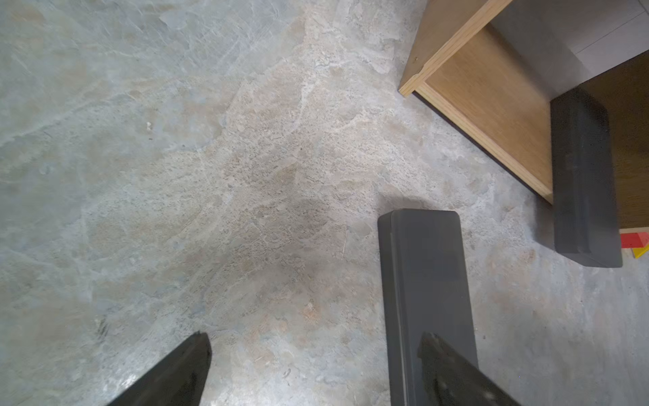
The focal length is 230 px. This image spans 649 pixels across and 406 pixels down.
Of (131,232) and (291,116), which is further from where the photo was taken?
(291,116)

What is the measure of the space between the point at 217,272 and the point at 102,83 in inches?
5.14

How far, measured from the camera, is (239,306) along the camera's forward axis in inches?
5.77

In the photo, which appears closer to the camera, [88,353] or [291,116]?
[88,353]

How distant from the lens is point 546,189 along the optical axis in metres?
0.258

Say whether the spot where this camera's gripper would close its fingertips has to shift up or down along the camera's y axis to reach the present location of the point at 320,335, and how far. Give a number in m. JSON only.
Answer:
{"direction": "down", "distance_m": 0.032}

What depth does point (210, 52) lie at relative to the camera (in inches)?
6.55

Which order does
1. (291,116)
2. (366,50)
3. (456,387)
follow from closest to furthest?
1. (456,387)
2. (291,116)
3. (366,50)

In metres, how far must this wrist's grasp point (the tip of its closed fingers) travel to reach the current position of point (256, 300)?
0.069

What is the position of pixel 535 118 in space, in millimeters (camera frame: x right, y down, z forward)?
(263, -105, 271)

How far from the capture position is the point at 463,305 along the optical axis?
0.182 m

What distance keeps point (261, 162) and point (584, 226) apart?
316 millimetres

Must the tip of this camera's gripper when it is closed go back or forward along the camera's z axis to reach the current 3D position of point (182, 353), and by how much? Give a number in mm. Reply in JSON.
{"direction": "back", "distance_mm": 18}

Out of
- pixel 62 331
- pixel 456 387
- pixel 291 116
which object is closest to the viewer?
pixel 456 387

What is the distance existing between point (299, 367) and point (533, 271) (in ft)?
0.913

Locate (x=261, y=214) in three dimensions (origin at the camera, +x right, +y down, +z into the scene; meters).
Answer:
(-0.039, 0.002, 0.161)

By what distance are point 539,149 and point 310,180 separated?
28.2 centimetres

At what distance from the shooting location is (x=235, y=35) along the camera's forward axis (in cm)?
17.5

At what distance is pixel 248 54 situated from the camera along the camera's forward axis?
0.177m

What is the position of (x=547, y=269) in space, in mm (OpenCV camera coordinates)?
(271, 63, 265)

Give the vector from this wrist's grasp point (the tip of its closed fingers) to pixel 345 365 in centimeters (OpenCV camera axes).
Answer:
(2.2, 5.3, 6.9)

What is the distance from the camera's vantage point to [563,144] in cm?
26.2

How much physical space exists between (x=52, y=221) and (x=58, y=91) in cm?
7.1

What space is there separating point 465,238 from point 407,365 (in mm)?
134

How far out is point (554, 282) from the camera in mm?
266

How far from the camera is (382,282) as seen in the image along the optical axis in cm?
18.2
